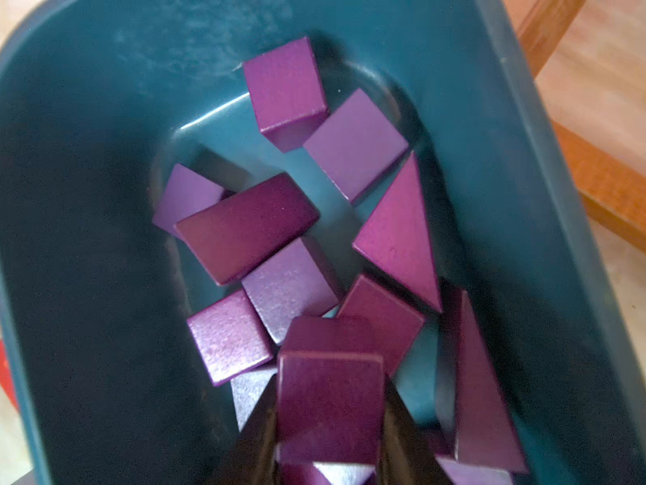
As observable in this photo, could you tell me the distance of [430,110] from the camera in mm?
111

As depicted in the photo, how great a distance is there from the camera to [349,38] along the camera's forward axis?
0.392ft

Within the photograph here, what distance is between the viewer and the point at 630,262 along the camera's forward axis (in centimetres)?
11.9

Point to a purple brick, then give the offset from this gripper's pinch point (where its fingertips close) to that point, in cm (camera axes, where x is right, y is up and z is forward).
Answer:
(330, 399), offset (0.1, 0.9, -2.4)

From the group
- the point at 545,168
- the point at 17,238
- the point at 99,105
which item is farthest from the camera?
the point at 99,105

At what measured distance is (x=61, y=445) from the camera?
0.088 m

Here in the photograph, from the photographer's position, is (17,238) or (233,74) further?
(233,74)

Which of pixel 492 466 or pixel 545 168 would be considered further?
pixel 492 466

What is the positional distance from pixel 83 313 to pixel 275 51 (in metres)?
0.121

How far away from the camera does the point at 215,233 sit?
109 mm

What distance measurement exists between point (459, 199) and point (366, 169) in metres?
0.040

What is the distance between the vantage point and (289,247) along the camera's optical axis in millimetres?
109

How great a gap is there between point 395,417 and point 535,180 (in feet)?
0.216

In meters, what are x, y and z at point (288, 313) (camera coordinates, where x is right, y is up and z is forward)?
(-0.014, -0.026, 0.110)

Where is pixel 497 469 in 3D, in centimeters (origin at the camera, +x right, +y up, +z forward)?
(6.4, -7.8, 10.2)

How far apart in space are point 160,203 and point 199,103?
5.2 cm

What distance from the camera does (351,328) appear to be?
9.1 centimetres

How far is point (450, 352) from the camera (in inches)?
4.37
